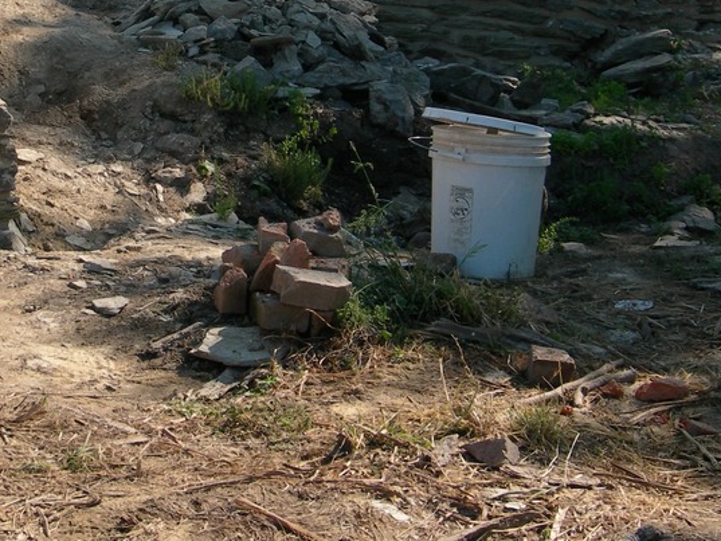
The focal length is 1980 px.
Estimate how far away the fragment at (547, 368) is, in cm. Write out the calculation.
Edges: (524, 367), (576, 367)
Physical span ≈ 10.5 cm
Span in the image = 576 − 524 = 52 px
Depth = focal length × physical span ÷ span in the image = 1980 × 10.5 ÷ 52 = 399.8 cm
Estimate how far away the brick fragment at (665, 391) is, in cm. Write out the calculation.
Edges: (633, 389), (691, 389)
Physical span ≈ 11.6 cm
Span in the image = 691 − 633 = 58 px
Depth = focal length × physical span ÷ span in the image = 1980 × 11.6 ÷ 58 = 396.0 cm
